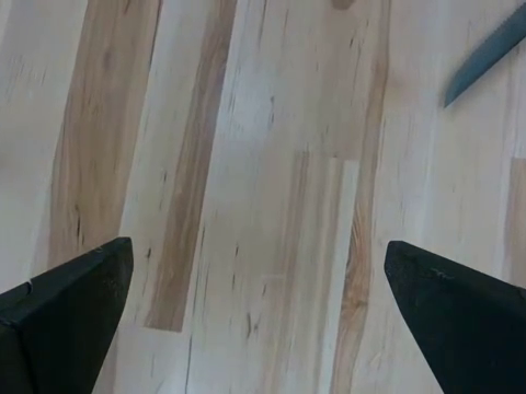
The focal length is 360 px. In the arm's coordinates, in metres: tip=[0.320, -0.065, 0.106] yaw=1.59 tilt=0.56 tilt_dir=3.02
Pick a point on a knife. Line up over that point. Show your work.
Knife: at (504, 38)
Spot straight below the gripper: (232, 268)
Gap right in the image ≈ 0.170 m
Gap up in the image ≈ 0.139 m
Image right, in the arm's axes = (cos(yaw), sin(yaw)) = (cos(1.59), sin(1.59)) = (-0.019, 1.000)
Image up, in the arm's axes = (-sin(yaw), cos(yaw)) = (-1.000, -0.019)
Move = gap right * image right + gap up * image up = 0.170 * (-0.019, 1.000) + 0.139 * (-1.000, -0.019) = (-0.142, 0.167) m
Goal = tip + move = (0.320, -0.065) + (-0.142, 0.167) = (0.178, 0.102) m
Distance to move = sqrt((-0.142)^2 + 0.167^2) = 0.219 m
Lined up to begin with (within 0.02 m)? 0.219 >= 0.02, so no
